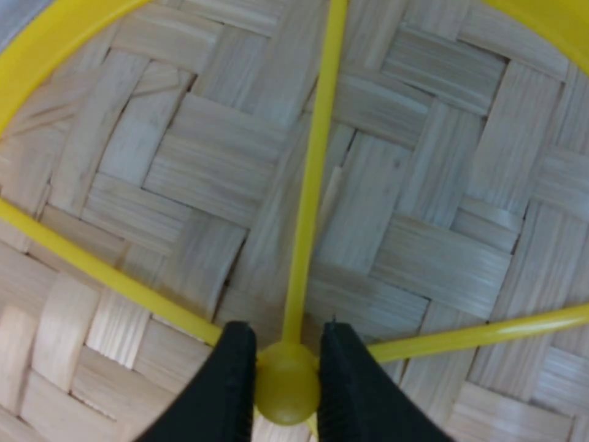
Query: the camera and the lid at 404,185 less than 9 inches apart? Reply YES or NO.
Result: YES.
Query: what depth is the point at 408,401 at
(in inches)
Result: 3.4
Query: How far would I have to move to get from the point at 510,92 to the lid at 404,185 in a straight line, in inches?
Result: 1.2
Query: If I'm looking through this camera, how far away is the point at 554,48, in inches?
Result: 4.9
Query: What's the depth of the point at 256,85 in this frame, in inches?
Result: 4.9
